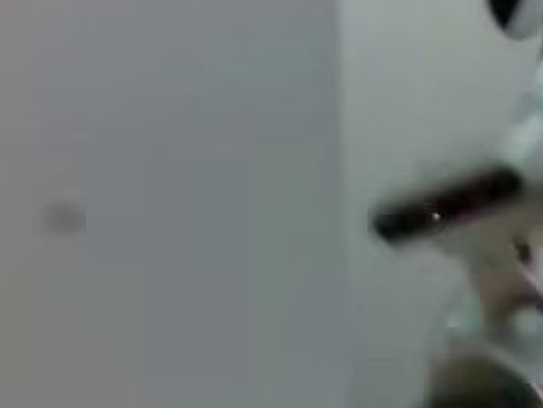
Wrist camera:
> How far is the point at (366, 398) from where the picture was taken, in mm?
2492 mm from the camera.
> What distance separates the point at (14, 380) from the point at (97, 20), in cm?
roughly 26.5 cm
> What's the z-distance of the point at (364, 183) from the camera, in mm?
2411 mm.
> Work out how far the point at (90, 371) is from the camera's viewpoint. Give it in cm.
The depth is 76.8 cm.
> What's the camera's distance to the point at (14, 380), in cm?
Roughly 77.0 cm.
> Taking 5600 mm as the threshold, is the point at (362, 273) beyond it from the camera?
no
